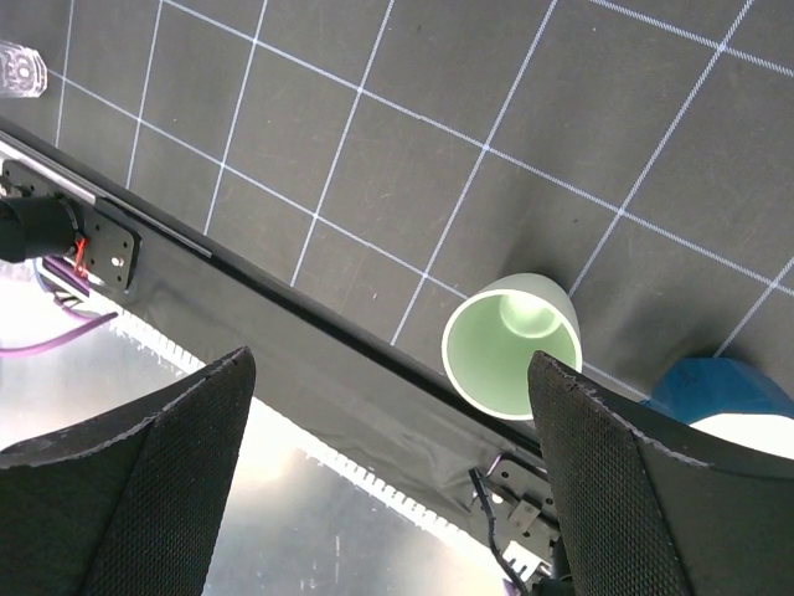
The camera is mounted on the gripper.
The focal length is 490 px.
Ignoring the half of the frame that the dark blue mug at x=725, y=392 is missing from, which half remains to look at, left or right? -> right
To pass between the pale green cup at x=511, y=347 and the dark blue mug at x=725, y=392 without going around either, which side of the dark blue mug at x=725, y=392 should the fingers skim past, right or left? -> left
